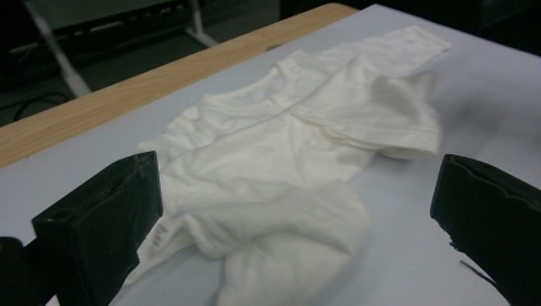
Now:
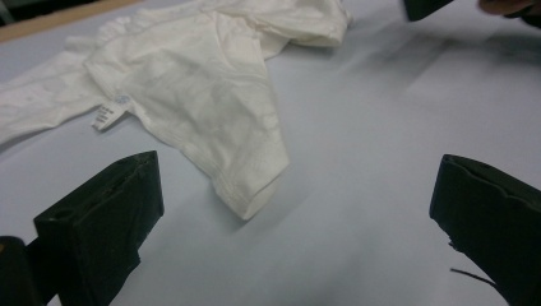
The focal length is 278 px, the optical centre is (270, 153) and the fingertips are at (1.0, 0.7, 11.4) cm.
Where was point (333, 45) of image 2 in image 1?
[426, 157]
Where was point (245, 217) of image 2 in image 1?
out of view
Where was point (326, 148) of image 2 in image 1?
out of view
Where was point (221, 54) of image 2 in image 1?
[293, 170]
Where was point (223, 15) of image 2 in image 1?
[298, 122]
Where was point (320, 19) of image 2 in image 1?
[406, 128]
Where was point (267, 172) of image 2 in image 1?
out of view
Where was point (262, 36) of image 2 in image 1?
[340, 149]
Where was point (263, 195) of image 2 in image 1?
out of view
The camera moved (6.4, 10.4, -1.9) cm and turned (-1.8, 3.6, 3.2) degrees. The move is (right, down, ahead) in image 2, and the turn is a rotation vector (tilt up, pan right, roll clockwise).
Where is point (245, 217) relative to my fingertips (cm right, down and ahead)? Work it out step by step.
Match in image 1: out of view, so can't triangulate
Depth by eye ≈ 15.6 cm
Right of the camera = (x - centre x) · depth / focal length = (245 - 270) · 15.6 / 278 = -1.4 cm
Down from the camera = (y - centre y) · depth / focal length = (217 - 153) · 15.6 / 278 = 3.6 cm
Offset = (right, down, depth) - fingertips = (-1.4, 3.6, 15.6) - (1.0, 0.7, 11.4) = (-2.4, 2.9, 4.2) cm
Between the fingers? no
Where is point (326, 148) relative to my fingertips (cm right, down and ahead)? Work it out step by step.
Match in image 1: out of view, so can't triangulate
Depth by eye ≈ 20.0 cm
Right of the camera = (x - centre x) · depth / focal length = (326 - 270) · 20.0 / 278 = 4.0 cm
Down from the camera = (y - centre y) · depth / focal length = (148 - 153) · 20.0 / 278 = -0.4 cm
Offset = (right, down, depth) - fingertips = (4.0, -0.4, 20.0) - (1.0, 0.7, 11.4) = (3.0, -1.1, 8.6) cm
Between the fingers? no
